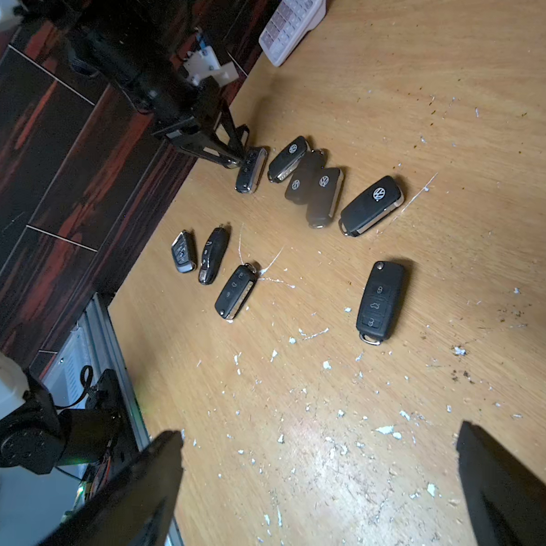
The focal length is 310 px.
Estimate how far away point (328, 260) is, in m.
0.328
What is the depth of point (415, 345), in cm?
24.9
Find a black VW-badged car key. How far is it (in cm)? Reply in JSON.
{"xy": [281, 167], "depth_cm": 40.5}
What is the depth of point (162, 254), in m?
0.538
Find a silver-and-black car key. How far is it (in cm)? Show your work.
Location: (381, 198)
Edges: (340, 228), (398, 186)
Span in the image = sqrt((398 - 340)^2 + (228 - 186)^2) = 72 px
Physical span: about 6.8 cm
Distance from the camera = focal length * physical span / span in the image = 310 * 6.8 / 72 = 29.3 cm
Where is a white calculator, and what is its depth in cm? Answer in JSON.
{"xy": [278, 44], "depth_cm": 51.9}
